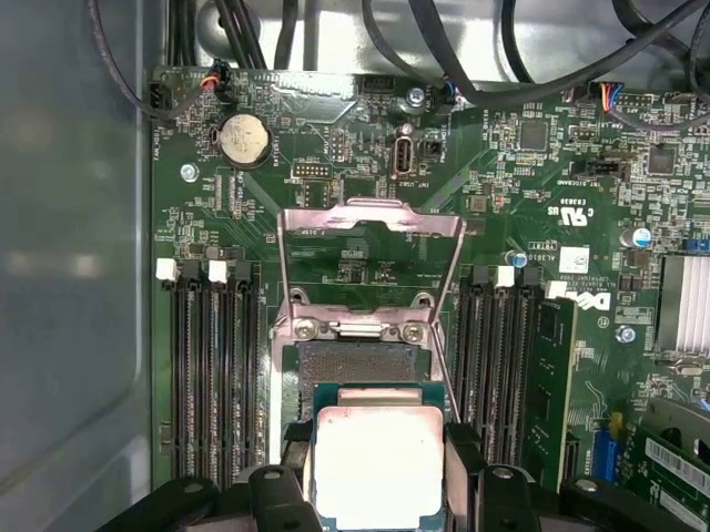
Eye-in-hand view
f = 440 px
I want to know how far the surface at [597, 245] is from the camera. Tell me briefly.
Close to 195 millimeters.
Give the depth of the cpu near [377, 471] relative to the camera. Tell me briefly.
It's 140 millimeters away.
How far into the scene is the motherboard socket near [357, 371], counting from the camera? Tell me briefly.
Roughly 192 millimeters from the viewpoint.
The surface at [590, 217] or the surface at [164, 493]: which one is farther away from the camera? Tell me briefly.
The surface at [590, 217] is the more distant one.
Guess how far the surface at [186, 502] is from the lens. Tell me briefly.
Roughly 95 millimeters.
